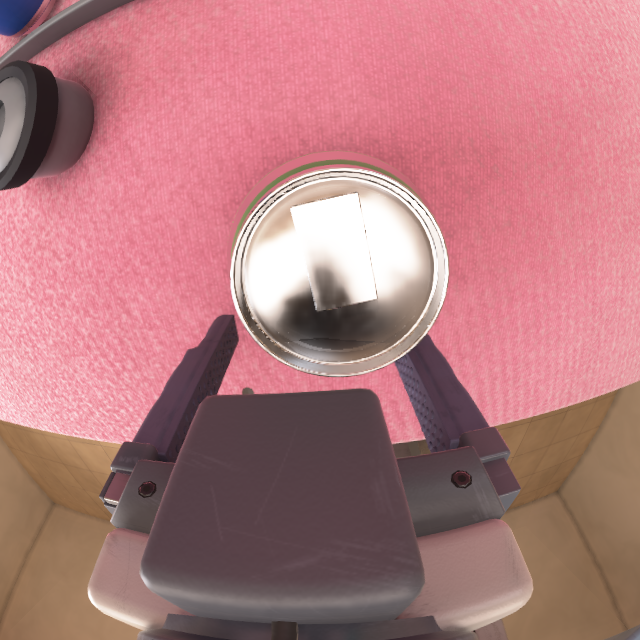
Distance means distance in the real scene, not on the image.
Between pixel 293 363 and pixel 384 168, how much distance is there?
0.050 m

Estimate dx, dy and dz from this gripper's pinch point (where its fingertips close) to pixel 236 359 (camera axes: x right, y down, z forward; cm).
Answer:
(-5.3, 2.7, 4.2)

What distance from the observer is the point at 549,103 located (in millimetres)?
132

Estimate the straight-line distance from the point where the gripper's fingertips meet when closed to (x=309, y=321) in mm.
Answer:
99

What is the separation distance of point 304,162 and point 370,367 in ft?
0.166

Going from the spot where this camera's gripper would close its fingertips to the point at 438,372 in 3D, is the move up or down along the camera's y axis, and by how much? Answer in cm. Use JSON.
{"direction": "down", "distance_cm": 1.7}

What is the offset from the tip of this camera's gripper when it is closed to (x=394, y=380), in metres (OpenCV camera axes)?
(0.063, 0.044, 0.054)

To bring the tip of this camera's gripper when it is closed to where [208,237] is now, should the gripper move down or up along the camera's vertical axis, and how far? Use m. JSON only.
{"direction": "up", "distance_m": 0.052}

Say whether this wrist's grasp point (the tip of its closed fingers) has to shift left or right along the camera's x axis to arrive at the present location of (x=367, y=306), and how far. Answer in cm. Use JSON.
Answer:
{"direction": "right", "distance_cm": 1.7}

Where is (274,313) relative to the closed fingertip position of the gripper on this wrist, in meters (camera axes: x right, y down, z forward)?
(-0.004, -0.003, -0.100)

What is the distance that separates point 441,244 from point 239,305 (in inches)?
1.79

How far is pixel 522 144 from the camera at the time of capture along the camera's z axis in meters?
0.148

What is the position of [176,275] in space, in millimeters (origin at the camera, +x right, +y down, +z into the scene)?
(-94, -29, 183)

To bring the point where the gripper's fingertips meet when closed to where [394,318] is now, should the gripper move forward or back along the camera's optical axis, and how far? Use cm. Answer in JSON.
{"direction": "back", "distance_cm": 9.8}

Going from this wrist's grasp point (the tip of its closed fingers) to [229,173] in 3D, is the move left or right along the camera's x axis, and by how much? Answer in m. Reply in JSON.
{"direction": "left", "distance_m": 0.046}

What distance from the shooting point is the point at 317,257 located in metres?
0.062

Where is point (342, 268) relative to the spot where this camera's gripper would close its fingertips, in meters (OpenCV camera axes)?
(0.011, -0.012, -0.105)

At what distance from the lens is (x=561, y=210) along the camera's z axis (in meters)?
0.166

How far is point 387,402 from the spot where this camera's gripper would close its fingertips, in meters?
0.108

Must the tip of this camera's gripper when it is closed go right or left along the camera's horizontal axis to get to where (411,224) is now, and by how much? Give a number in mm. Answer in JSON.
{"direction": "right", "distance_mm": 26}
